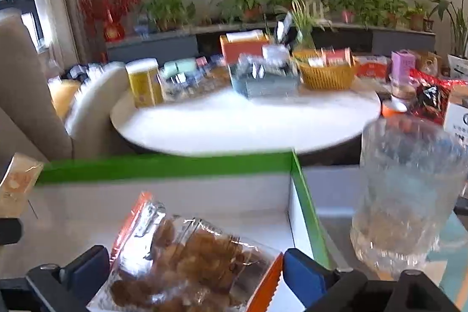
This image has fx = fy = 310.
### For a two-finger grasp, how wide is the yellow can seen at (144, 72) in millimeters? No need to be exact. Tell me briefly.
77 millimetres wide.

### What's the distance to the yellow can seen at (144, 72) from the camera position in millimeters? No need to be exact. Tell me briefly.
786 millimetres, roughly.

### Not the pixel distance, the real one: how far is the yellow basket seen at (337, 78) from the yellow can seen at (144, 72) in millimeters? No need to be exact. Tell me briefly.
About 525 millimetres apart.

### Along the viewing direction, how far away is the yellow basket seen at (337, 78) in millimeters? No need to be exact. Tell me briefly.
Looks like 764 millimetres.

